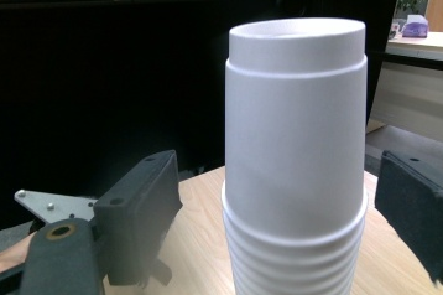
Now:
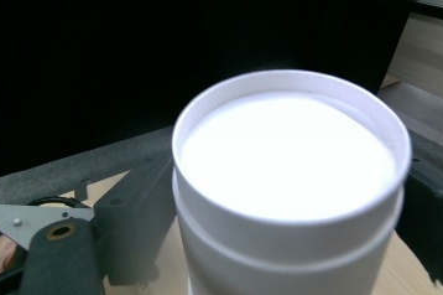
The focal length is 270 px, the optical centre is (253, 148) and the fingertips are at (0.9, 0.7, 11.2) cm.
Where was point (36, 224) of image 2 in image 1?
[66, 210]
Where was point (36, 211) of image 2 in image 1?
[66, 199]
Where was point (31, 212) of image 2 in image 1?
[62, 200]
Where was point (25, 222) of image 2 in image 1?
[56, 207]
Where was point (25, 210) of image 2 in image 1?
[57, 198]
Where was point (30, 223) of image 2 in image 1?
[61, 209]
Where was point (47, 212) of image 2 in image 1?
[75, 201]
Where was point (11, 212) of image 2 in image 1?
[46, 198]
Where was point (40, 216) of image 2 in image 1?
[69, 203]
